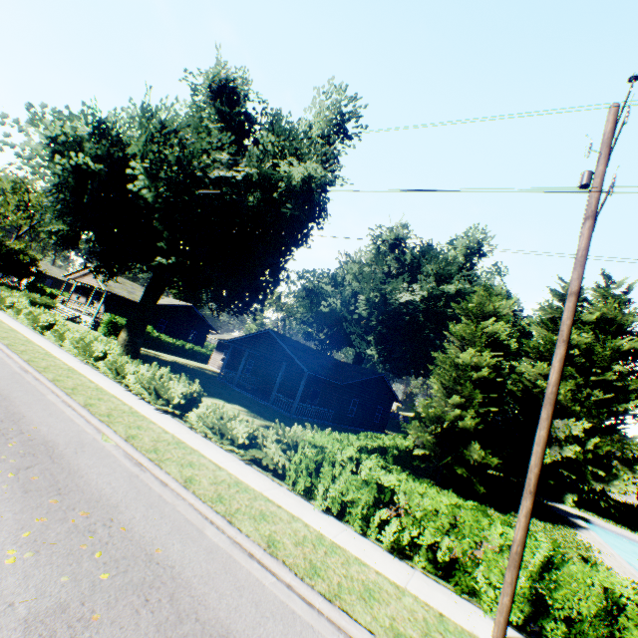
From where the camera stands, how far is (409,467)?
20.6 meters

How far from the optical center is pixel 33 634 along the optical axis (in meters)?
3.33

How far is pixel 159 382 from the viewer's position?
1407cm

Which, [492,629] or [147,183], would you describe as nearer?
[492,629]

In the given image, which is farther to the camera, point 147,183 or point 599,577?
point 147,183

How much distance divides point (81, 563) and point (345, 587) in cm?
427

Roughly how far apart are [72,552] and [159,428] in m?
6.42

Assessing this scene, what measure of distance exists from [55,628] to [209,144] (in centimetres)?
2514

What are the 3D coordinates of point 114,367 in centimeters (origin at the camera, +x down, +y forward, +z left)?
(234, 1546, 993)

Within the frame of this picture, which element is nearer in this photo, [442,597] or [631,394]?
[442,597]

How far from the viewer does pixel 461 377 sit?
18.2 m

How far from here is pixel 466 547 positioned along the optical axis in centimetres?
707

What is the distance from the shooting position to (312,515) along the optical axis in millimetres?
8234

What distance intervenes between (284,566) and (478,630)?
3.84 metres

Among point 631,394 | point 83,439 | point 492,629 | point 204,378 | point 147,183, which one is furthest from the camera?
point 631,394

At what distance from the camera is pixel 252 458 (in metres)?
11.4

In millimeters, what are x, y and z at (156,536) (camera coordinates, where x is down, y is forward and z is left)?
(3758, 5504, 2812)

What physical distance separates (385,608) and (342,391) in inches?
856

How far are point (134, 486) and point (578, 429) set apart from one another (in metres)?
37.4

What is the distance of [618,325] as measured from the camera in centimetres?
3303

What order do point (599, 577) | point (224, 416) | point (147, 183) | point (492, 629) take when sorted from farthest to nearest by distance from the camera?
point (147, 183)
point (224, 416)
point (599, 577)
point (492, 629)

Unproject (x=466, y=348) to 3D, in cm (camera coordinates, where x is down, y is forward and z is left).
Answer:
(175, 1898, -875)

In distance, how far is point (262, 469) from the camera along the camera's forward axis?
34.9ft
